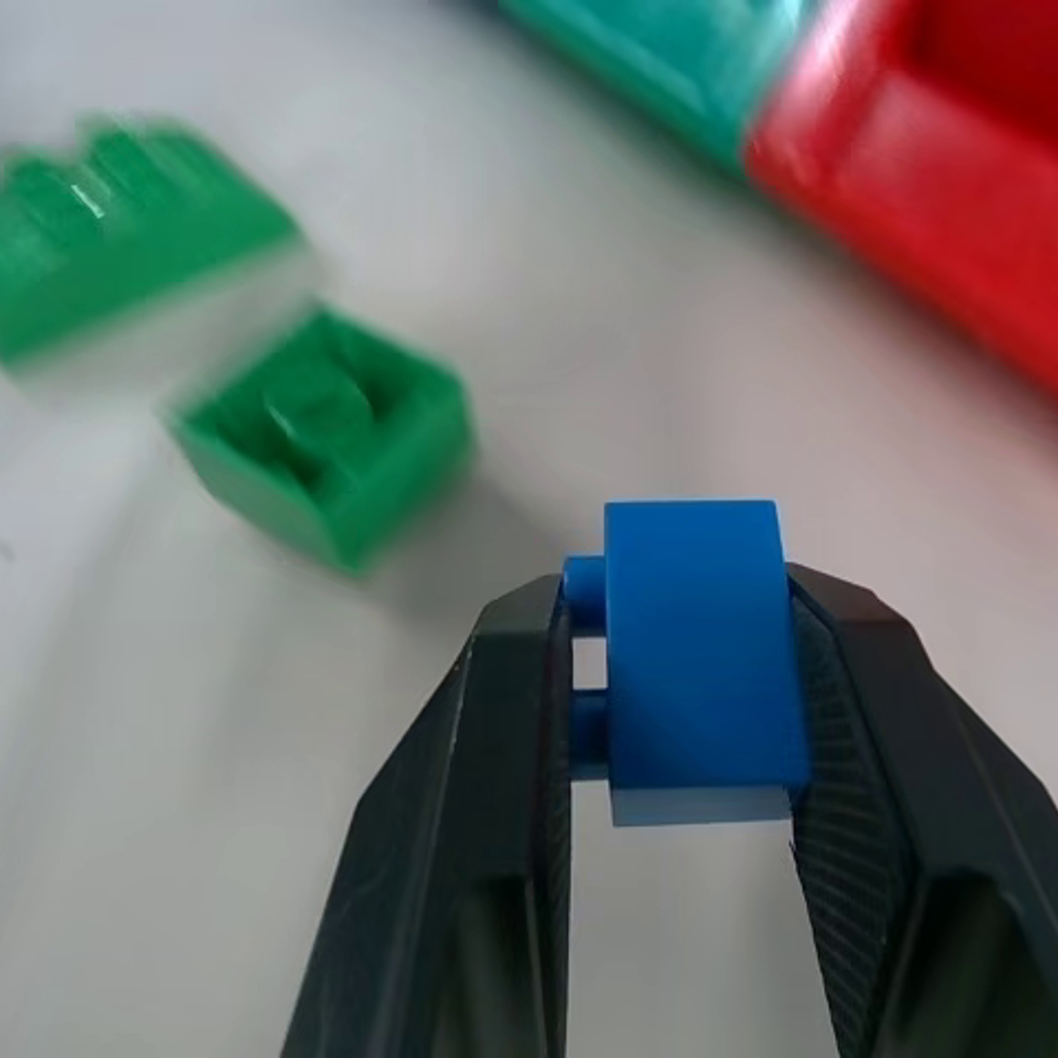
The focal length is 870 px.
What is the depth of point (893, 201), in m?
0.148
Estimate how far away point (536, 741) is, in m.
0.066
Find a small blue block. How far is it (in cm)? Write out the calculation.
Pixel: (693, 668)
Edge pixels: (699, 501), (710, 820)
Apparent span = √((710 − 699)² + (820 − 501)²) = 319 px
True span ≈ 3.2 cm
Depth = focal length × true span / apparent span = 870 × 3.2 / 319 = 8.7 cm
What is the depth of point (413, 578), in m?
0.147
